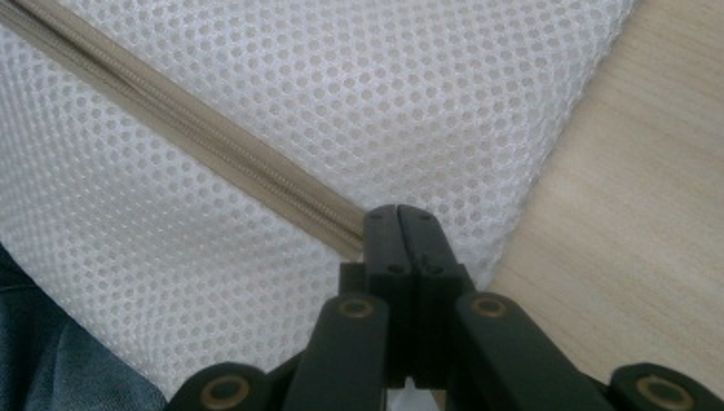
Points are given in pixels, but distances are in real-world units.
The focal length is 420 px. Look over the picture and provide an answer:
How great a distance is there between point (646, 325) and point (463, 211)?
5.5cm

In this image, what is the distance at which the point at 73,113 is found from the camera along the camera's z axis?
128 millimetres

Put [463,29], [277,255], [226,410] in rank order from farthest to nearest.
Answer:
[463,29] > [277,255] > [226,410]

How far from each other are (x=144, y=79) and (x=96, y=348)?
133 mm

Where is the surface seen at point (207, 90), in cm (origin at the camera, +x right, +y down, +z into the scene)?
(-4.8, -3.5, 12.8)

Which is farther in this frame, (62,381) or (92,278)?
(62,381)

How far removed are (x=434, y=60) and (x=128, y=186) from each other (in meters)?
0.095

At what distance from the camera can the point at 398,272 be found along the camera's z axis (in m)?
0.070

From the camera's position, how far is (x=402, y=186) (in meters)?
0.099

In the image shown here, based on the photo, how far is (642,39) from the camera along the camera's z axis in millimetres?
109

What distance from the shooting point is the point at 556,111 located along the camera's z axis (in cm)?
11.4

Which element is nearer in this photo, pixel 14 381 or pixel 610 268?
pixel 610 268

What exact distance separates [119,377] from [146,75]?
5.09 inches

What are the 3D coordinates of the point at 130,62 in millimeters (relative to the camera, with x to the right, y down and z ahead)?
(-75, -47, 135)

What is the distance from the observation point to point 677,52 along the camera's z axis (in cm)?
10.7

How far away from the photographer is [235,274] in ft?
0.332

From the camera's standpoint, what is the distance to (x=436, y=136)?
0.398ft

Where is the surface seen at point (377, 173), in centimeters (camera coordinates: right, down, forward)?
(0.4, -0.8, 10.0)

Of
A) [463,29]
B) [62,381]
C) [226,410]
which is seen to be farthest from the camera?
[62,381]

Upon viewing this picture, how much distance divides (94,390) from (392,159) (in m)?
0.170

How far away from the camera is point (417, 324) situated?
71 mm

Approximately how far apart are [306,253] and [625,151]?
0.278ft

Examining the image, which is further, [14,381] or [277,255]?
[14,381]
